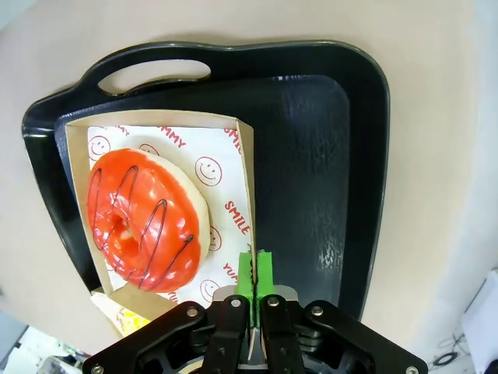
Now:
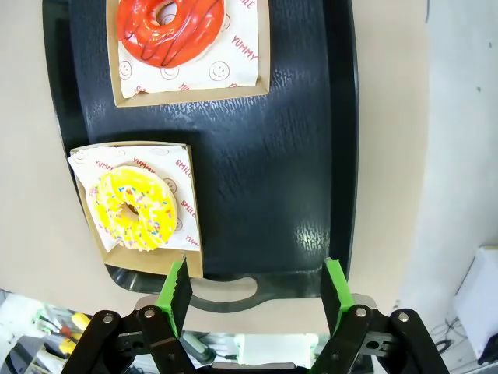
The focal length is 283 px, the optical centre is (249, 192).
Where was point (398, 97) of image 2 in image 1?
[412, 268]
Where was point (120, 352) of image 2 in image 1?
on the gripper
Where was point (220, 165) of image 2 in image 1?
hidden
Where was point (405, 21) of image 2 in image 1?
[441, 197]
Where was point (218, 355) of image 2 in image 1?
out of view
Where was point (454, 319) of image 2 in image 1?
[460, 334]
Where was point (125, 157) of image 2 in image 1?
hidden
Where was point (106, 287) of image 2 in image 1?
hidden
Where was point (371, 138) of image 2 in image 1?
[376, 298]
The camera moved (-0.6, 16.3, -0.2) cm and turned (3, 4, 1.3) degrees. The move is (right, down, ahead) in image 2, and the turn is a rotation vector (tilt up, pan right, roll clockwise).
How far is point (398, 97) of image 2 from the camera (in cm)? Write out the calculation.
Match in image 1: (412, 268)
Lens distortion: too large to triangulate
Depth ≈ 22.4 cm
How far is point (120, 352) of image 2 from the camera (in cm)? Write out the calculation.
Match in image 1: it moves with the camera, so can't triangulate
Depth ≈ 9.4 cm
